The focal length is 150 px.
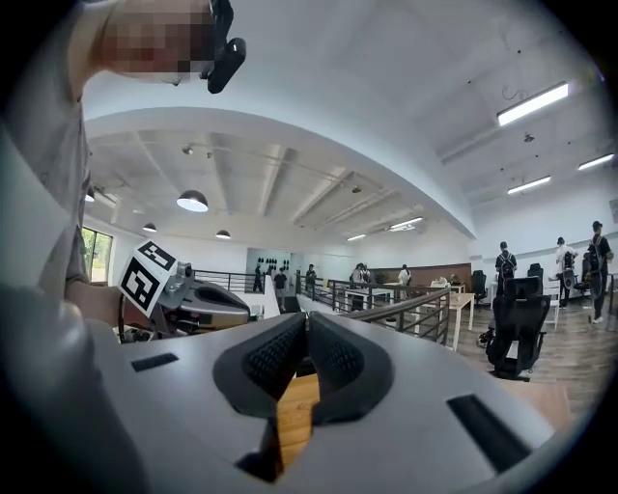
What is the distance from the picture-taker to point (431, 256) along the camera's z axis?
4.26 meters

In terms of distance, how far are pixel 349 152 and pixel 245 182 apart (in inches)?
152.78

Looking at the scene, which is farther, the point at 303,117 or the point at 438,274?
the point at 438,274

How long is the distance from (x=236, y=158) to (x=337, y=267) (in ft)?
19.33

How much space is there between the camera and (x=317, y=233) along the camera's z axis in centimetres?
736.9

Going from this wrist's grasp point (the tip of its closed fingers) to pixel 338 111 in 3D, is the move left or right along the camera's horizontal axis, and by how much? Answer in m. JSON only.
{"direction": "right", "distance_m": 0.255}

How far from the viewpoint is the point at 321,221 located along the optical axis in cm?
630.5

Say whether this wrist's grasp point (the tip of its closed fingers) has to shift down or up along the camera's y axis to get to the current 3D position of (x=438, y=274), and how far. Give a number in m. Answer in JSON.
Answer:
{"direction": "down", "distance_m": 0.972}

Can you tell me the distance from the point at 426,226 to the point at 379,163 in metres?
5.00

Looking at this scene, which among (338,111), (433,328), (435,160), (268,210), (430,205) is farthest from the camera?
(268,210)

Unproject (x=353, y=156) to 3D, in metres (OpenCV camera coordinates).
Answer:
(0.341, -0.685, 1.018)

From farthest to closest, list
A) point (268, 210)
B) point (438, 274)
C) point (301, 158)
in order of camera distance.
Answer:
1. point (268, 210)
2. point (438, 274)
3. point (301, 158)

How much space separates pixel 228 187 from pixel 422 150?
196.21 inches

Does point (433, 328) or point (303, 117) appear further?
point (433, 328)

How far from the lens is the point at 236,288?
591.6 centimetres

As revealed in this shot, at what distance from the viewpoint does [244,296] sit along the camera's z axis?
5978mm

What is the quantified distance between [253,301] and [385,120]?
7189 millimetres

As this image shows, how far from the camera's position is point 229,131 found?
2.616 feet

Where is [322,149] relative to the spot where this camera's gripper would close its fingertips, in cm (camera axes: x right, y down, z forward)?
(9.4, -76.1, 86.4)

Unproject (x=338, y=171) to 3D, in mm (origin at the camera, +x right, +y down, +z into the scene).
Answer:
(682, -1775, 3294)

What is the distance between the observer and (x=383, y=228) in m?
5.17

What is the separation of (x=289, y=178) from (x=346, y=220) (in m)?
2.98

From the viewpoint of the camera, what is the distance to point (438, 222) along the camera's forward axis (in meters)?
4.07

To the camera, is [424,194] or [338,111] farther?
[424,194]

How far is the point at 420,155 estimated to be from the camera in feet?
5.22

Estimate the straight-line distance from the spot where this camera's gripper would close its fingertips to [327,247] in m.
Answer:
7.32

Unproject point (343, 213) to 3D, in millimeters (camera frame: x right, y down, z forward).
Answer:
(1193, -1108, 5149)
